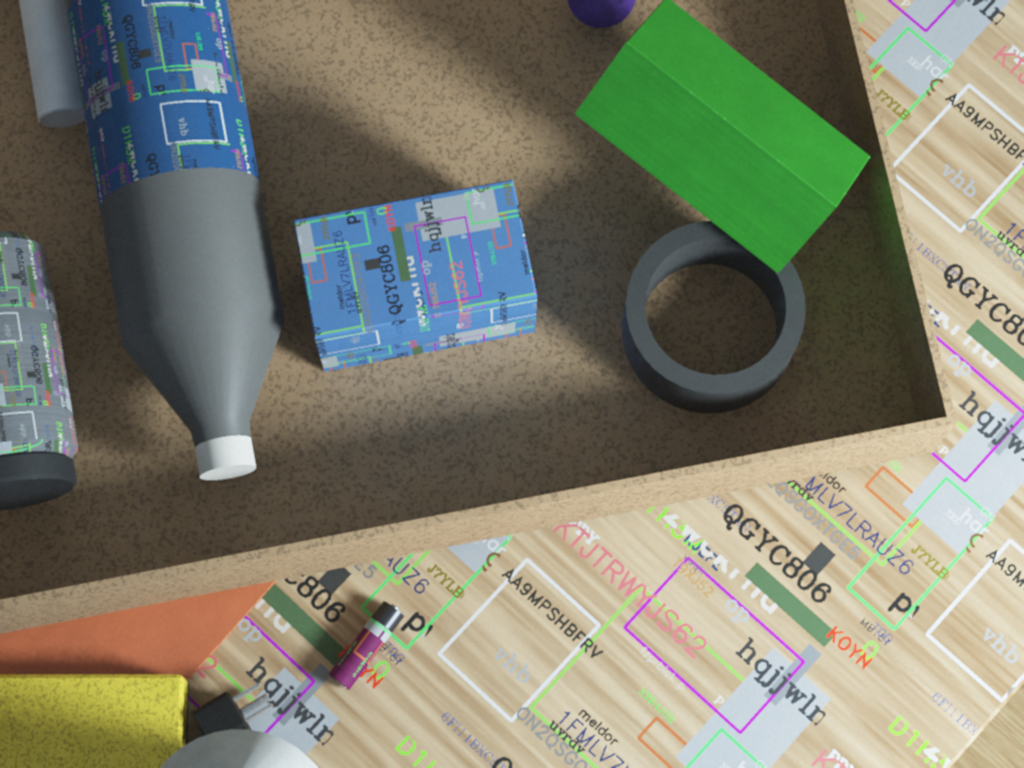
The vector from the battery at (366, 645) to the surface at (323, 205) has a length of 25 cm.
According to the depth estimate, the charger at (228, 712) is 125 cm from the camera.
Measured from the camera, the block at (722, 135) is 124 cm away.
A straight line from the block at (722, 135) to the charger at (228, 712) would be 40 cm long.
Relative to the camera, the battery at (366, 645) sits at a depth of 128 cm.
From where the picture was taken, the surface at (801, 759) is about 128 cm away.
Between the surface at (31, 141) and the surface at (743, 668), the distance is 50 cm.
